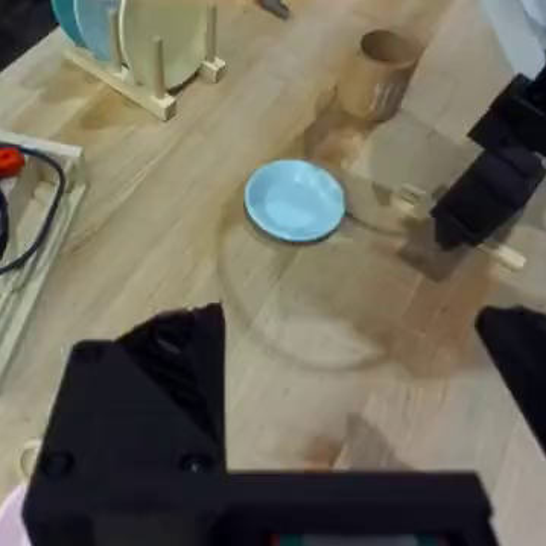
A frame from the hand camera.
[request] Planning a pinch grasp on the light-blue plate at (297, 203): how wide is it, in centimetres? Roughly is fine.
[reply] 8
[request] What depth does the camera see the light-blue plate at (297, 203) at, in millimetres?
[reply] 441
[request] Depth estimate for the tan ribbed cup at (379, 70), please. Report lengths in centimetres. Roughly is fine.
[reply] 45
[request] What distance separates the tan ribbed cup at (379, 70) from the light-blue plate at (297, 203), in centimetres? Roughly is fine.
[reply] 13
